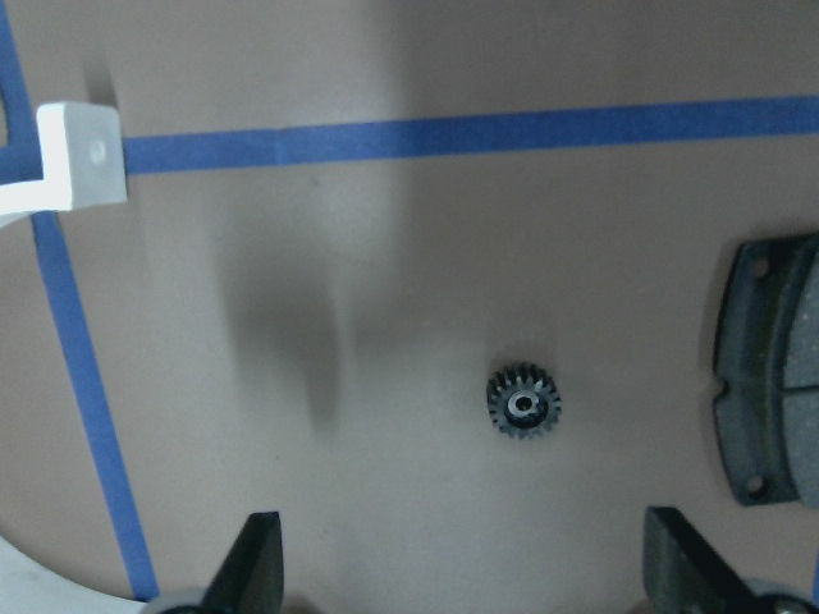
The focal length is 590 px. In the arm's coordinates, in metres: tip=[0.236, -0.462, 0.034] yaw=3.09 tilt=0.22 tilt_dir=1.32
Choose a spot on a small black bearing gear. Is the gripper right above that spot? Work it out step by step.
Small black bearing gear: at (521, 393)
Spot straight below the gripper: (455, 452)
Offset right in the image ≈ 0.020 m
Offset up in the image ≈ 0.025 m
Image right, in the arm's axes = (cos(yaw), sin(yaw)) = (cos(3.09), sin(3.09)) = (-0.999, 0.052)
Image up, in the arm's axes = (-sin(yaw), cos(yaw)) = (-0.052, -0.999)
Move = offset right * image right + offset up * image up = 0.020 * (-0.999, 0.052) + 0.025 * (-0.052, -0.999) = (-0.021, -0.024) m
Goal = tip + move = (0.236, -0.462) + (-0.021, -0.024) = (0.215, -0.486) m
Distance to move = sqrt((-0.021)^2 + (-0.024)^2) = 0.032 m
Lined up (within 0.02 m)? 0.032 >= 0.02, so no
